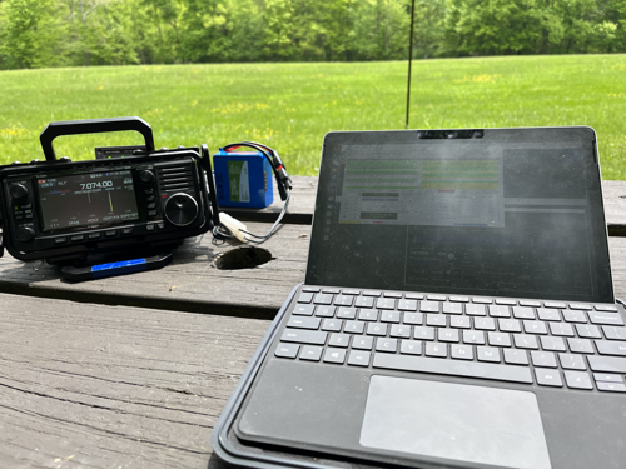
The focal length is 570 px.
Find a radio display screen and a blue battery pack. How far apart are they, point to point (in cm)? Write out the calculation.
Radio display screen: at (87, 199), depth ≈ 54.0 cm
Blue battery pack: at (243, 179), depth ≈ 71.0 cm
Difference in the image plane ≈ 13.3 cm
Depth difference = 71.0 − 54.0 = 17.0 cm
Total distance = √(difference in the image plane² + depth difference²) = √(13.3² + 17.0²) = 21.6 cm
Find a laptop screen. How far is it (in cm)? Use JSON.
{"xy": [463, 213], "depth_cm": 47.8}
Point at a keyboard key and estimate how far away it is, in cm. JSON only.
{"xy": [453, 368], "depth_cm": 37.3}
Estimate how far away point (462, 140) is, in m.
0.502
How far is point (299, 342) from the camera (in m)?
0.404
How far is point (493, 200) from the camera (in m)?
0.476
